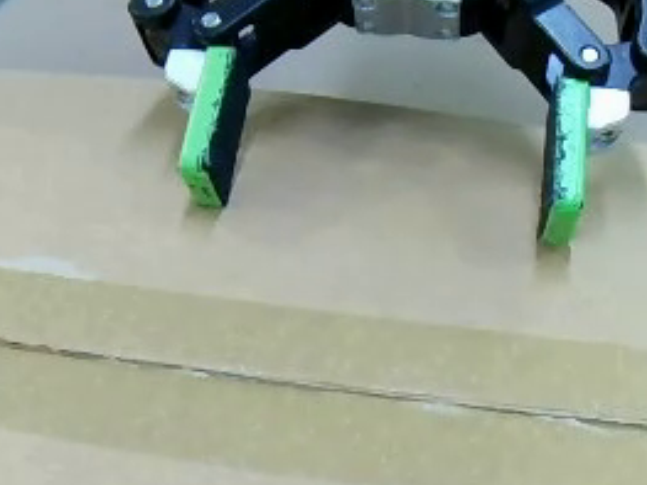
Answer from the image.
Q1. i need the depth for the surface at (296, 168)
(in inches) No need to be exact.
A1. 10 inches

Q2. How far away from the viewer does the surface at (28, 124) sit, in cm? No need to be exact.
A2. 27 centimetres

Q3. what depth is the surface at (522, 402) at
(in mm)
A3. 183 millimetres

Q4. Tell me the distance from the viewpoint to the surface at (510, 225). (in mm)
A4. 232 millimetres

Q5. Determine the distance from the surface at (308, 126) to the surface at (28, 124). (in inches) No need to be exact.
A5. 3 inches

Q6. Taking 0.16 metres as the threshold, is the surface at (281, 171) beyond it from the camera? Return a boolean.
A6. True

